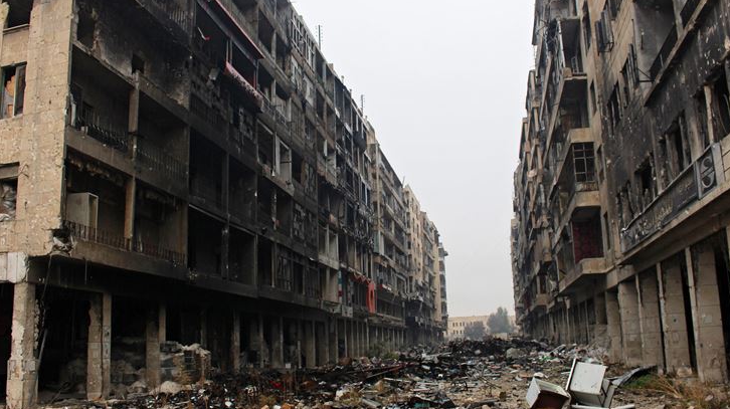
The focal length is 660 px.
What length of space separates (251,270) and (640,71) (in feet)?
57.5

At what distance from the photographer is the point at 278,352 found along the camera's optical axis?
111 ft

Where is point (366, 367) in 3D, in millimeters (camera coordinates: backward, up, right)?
(-29384, -7188, 66)

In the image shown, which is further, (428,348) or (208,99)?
(428,348)

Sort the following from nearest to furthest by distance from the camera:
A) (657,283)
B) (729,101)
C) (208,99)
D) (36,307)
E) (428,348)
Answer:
(729,101)
(36,307)
(657,283)
(208,99)
(428,348)

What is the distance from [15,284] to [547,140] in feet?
104

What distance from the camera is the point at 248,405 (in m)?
15.1

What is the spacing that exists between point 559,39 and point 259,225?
1611 cm

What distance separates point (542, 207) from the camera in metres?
48.7

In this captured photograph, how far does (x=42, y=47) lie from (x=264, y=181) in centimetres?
1520

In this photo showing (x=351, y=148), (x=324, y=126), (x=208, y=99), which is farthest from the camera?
(x=351, y=148)

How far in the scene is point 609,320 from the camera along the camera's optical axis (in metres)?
28.2

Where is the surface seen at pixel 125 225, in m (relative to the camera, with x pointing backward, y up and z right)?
(-19.40, -0.61, -6.98)

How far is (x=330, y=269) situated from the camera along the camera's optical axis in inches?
1708

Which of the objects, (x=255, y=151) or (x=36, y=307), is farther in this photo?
(x=255, y=151)

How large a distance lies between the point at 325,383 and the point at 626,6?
14992mm

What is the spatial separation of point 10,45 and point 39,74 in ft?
5.22

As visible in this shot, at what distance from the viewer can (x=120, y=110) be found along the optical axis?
21.4m

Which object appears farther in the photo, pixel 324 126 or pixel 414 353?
pixel 414 353

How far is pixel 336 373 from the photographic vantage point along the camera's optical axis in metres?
22.7

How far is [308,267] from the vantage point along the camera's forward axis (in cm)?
3827

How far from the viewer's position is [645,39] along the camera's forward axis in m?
19.7

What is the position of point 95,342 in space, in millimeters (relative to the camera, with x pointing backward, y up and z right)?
(-18194, -3753, -7356)
